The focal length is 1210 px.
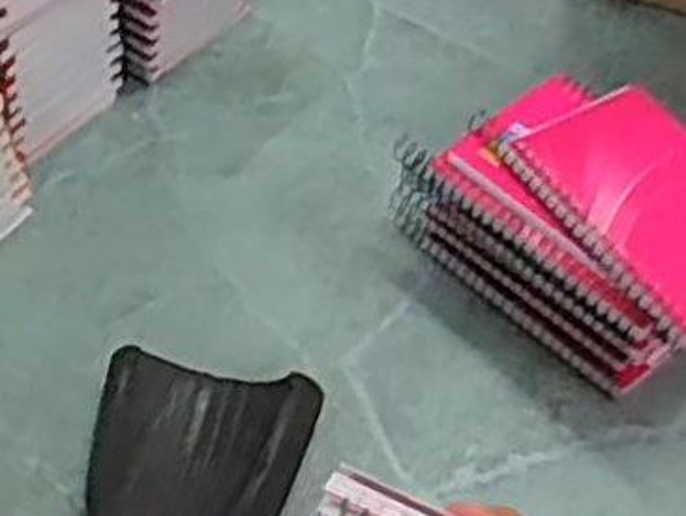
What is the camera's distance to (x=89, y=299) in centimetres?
62.0

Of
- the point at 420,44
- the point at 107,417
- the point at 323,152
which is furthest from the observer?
the point at 420,44

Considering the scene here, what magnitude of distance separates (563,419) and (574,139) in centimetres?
13.4

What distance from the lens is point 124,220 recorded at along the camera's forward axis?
0.66 meters

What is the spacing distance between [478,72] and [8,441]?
0.37 m

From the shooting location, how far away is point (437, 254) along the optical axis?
2.128 ft

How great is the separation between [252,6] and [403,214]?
0.21m

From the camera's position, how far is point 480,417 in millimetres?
590

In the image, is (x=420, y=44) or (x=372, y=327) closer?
(x=372, y=327)

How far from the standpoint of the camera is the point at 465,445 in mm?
581

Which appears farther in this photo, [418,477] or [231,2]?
[231,2]

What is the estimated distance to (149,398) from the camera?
55.3 centimetres

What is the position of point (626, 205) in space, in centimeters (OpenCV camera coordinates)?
(12.9, -2.4, 55.9)

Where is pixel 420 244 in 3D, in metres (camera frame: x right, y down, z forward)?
(0.042, -0.007, 0.653)

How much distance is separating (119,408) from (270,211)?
16.9 cm

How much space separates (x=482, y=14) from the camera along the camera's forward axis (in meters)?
0.79

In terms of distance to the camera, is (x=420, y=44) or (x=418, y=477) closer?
(x=418, y=477)

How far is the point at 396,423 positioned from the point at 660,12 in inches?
14.33

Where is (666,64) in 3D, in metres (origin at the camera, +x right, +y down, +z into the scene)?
(0.201, -0.121, 0.762)

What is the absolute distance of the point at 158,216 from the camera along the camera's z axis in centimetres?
66.1

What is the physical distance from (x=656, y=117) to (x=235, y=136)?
0.805 feet

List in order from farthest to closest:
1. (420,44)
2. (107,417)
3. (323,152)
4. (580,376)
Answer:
(420,44) → (323,152) → (580,376) → (107,417)

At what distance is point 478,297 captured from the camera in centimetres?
63.6
